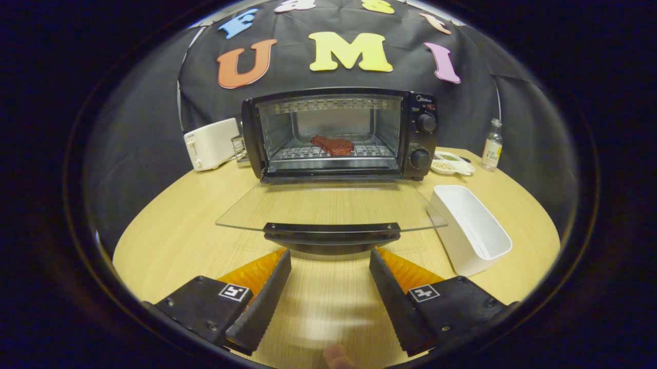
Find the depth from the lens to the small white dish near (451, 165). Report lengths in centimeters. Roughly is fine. 34 cm
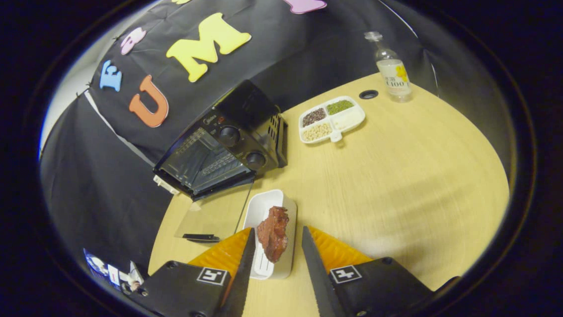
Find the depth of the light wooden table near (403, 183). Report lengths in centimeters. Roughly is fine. 17 cm
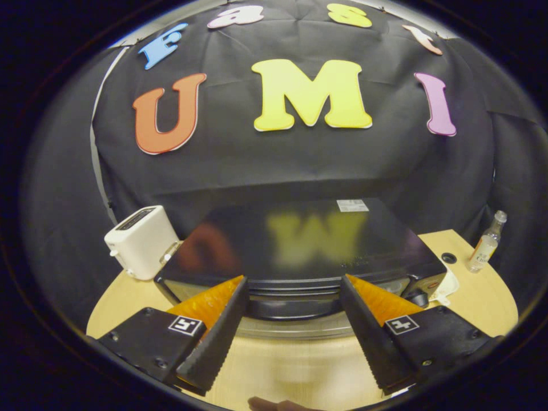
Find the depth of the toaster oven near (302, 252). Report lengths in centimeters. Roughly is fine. 19 cm
